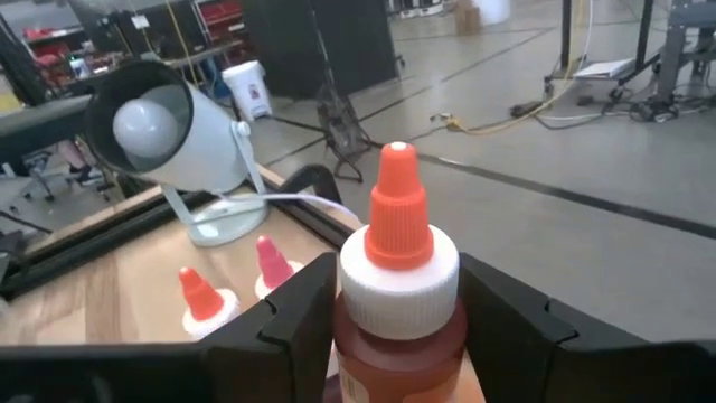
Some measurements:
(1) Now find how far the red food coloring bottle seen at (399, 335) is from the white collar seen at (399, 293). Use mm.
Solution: 12mm
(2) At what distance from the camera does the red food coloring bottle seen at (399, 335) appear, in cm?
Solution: 8.3cm
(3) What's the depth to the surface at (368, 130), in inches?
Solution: 122.4in
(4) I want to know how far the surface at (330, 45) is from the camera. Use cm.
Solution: 366.6cm
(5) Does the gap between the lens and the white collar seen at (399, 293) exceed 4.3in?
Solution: Nope
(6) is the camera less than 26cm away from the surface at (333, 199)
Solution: Nope
